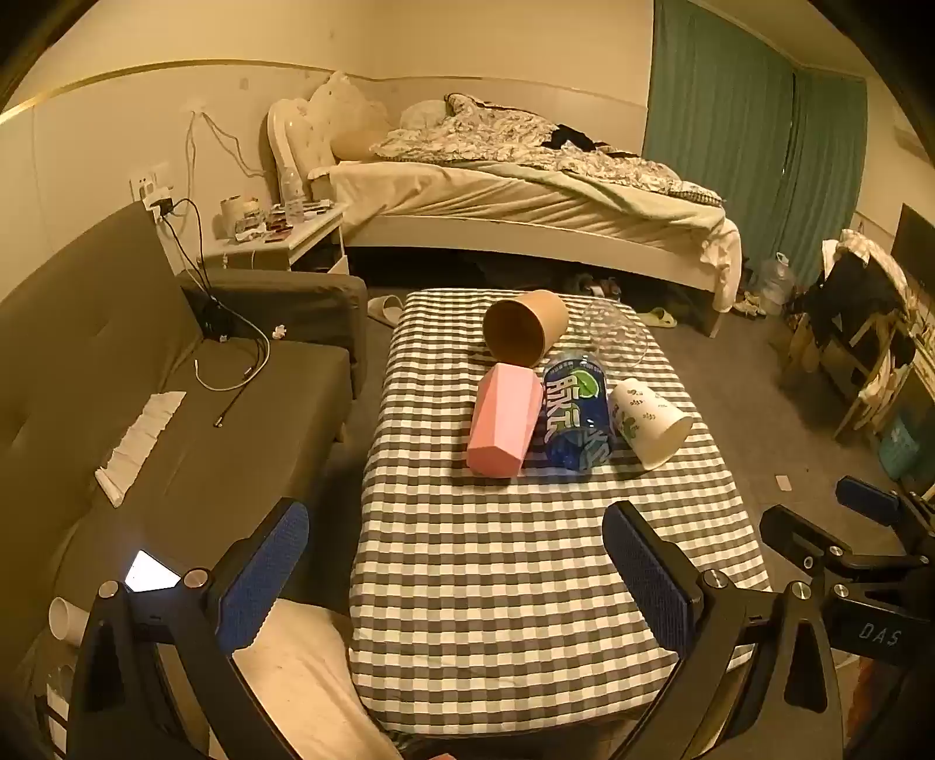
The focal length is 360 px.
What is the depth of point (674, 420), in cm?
29.2
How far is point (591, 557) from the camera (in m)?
0.269
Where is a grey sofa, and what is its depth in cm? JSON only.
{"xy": [145, 380], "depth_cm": 62.6}
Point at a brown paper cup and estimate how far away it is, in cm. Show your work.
Pixel: (525, 325)
Opposite edges: (486, 343), (568, 317)
Size in the image = √((568 − 486)² + (343 − 317)²) = 86 px
Real size ≈ 11.0 cm
Distance = focal length × real size ÷ size in the image = 360 × 11.0 ÷ 86 = 46.0 cm
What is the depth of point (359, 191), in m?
1.259
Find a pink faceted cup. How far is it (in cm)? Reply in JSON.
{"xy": [504, 420], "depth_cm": 30.7}
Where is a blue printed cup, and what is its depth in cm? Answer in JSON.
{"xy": [575, 408], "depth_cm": 30.3}
